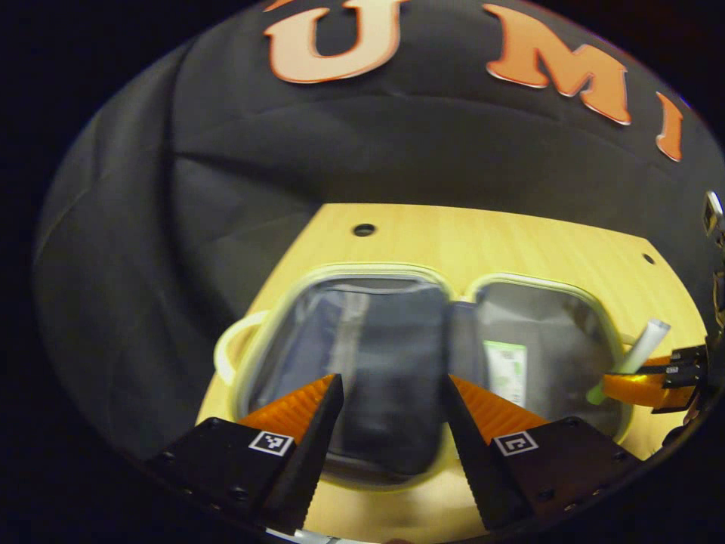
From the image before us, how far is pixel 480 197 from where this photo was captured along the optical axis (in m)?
0.542

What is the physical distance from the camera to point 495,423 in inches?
2.98

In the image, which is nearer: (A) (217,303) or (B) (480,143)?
(B) (480,143)

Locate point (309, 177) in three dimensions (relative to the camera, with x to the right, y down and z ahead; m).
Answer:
(-0.143, -0.275, 0.570)

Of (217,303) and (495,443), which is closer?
(495,443)

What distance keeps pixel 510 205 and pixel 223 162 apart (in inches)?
31.35

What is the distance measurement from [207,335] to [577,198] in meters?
1.348

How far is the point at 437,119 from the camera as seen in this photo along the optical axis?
0.393 m

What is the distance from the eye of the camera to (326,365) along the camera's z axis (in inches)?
11.72

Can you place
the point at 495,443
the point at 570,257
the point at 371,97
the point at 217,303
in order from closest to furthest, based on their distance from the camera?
the point at 495,443, the point at 371,97, the point at 570,257, the point at 217,303

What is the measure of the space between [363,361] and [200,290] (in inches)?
28.21

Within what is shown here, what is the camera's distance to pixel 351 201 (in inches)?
24.71

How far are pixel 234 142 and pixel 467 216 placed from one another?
681 mm

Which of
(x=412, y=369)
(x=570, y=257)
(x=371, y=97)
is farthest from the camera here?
(x=570, y=257)

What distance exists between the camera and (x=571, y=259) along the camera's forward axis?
0.447 m

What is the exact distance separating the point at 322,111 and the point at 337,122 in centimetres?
4.7

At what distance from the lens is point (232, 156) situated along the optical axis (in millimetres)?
511

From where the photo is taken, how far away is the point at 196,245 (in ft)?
2.152

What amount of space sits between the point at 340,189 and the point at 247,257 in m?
0.395

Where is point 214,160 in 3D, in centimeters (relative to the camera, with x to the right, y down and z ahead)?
(-42.6, -34.8, 51.3)

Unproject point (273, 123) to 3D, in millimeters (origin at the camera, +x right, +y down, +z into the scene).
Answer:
(-223, -394, 442)

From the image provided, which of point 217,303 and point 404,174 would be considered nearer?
point 404,174

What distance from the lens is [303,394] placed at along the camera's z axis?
11.5 cm
